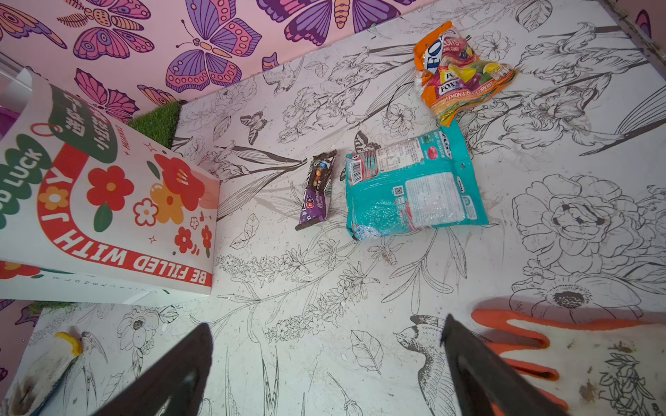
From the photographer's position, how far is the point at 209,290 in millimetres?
382

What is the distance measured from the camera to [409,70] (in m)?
0.415

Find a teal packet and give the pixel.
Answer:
(410, 190)

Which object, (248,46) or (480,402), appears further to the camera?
(248,46)

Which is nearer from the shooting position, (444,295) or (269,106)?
(444,295)

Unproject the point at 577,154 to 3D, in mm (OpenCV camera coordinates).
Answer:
(296, -54, 276)

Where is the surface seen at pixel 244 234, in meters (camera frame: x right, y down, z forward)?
(-0.142, 0.050, 0.404)

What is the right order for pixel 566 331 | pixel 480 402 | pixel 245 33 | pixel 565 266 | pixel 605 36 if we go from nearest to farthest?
1. pixel 480 402
2. pixel 566 331
3. pixel 565 266
4. pixel 605 36
5. pixel 245 33

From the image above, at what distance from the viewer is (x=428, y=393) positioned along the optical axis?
9.49 inches

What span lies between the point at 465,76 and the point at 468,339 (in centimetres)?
34.7

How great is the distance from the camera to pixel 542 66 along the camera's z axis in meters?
0.332

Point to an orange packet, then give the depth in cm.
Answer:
(458,68), 32.2 cm

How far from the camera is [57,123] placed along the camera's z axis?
22.3 centimetres

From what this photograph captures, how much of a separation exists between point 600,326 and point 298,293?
30.5 cm

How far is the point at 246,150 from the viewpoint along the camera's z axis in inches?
19.09

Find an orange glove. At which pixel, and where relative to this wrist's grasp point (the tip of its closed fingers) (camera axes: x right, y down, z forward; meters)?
(576, 360), offset (0.211, 0.073, 0.104)

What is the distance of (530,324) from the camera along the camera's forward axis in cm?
21.3

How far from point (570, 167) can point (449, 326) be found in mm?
308

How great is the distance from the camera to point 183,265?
0.339 meters

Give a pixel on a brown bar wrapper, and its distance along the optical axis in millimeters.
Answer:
(316, 190), 355 millimeters

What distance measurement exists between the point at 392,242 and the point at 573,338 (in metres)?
0.178

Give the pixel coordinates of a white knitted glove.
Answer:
(47, 366)
